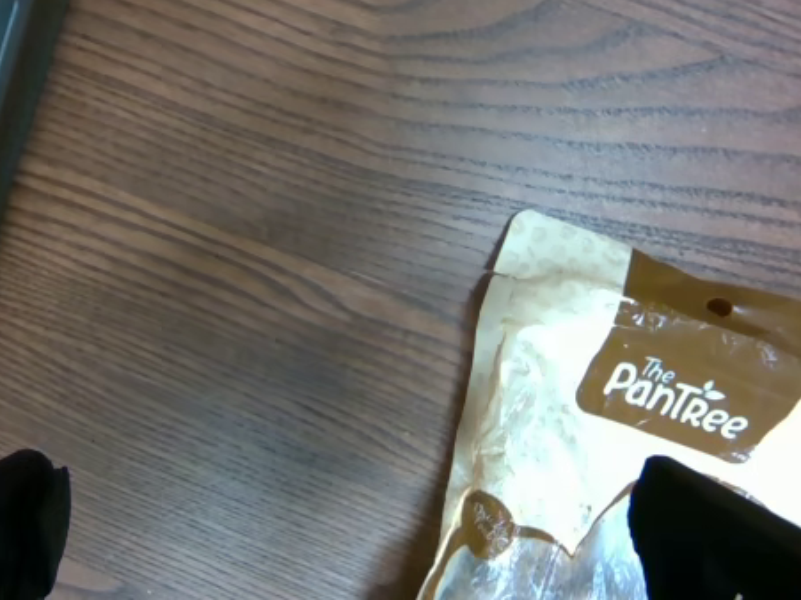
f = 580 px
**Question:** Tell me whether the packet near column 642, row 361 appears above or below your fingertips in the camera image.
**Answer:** above

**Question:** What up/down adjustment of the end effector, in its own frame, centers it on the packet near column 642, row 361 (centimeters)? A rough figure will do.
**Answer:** 4 cm down

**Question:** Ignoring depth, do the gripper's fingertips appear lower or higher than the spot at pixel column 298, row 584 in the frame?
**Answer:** higher

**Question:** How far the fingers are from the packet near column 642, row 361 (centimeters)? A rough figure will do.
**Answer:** approx. 15 cm

